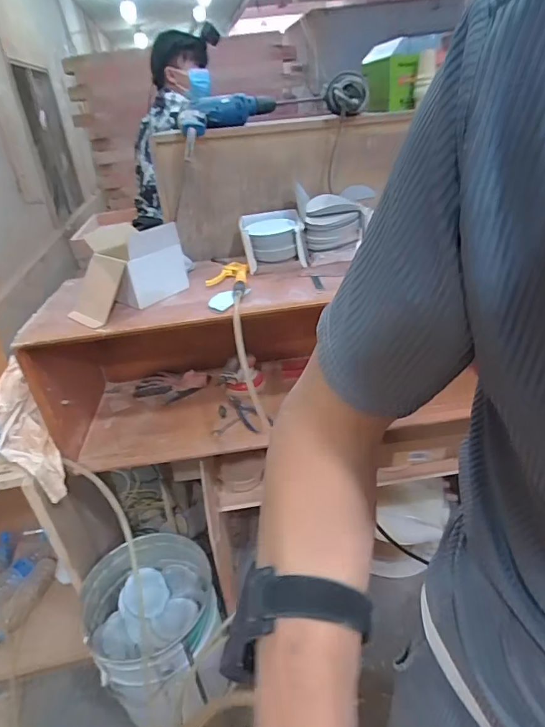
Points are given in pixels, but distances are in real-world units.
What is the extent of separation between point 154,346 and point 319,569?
990mm

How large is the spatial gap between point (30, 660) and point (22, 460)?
64.6 cm

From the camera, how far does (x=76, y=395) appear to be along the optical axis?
1.08 metres

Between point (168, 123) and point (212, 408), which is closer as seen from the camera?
point (212, 408)

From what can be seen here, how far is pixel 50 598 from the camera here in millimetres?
1307

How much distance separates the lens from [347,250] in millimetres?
1004

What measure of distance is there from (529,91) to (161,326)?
0.74 meters

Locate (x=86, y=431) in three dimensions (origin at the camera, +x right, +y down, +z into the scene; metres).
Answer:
(-0.447, 0.163, 1.090)

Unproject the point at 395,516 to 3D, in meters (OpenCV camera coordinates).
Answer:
(0.352, 0.440, 1.317)

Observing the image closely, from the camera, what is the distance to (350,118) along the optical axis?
102.3cm

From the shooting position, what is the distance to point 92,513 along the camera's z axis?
118.0 cm

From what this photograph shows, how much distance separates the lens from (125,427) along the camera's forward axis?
1117mm

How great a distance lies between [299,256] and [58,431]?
64.0cm

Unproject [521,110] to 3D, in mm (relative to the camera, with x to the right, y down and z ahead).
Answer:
(91, -93, 166)

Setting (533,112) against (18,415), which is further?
(18,415)

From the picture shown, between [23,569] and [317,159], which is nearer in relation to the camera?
[317,159]

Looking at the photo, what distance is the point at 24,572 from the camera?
1.33 meters

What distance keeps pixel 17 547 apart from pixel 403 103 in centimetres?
168.7

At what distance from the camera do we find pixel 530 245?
17.9cm

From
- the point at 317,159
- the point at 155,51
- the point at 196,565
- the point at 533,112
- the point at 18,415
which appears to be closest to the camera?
the point at 533,112

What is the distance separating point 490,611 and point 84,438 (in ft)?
3.12

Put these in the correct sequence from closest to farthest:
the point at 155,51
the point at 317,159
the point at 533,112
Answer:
the point at 533,112 < the point at 317,159 < the point at 155,51

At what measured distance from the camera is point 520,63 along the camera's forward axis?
0.17 m
